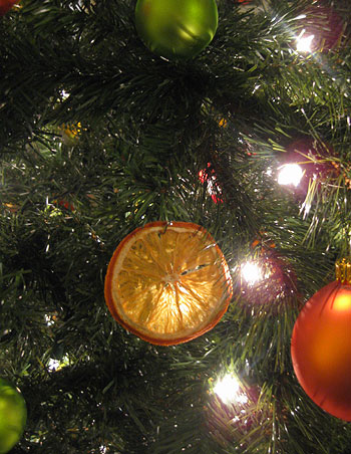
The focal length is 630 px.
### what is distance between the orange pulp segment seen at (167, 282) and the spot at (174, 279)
About 0.4 cm.

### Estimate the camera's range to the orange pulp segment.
About 34.8 cm.

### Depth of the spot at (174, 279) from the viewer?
About 34.7 cm.

